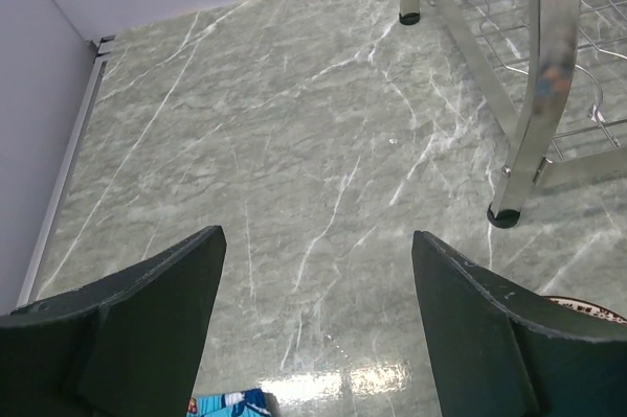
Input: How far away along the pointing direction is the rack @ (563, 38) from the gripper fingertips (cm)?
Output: For the fingertips to be even with the rack @ (563, 38), the arm must advance 9.1cm.
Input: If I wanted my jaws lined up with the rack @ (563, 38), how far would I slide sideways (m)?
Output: The lateral offset of the rack @ (563, 38) from the gripper fingertips is 0.110m right.
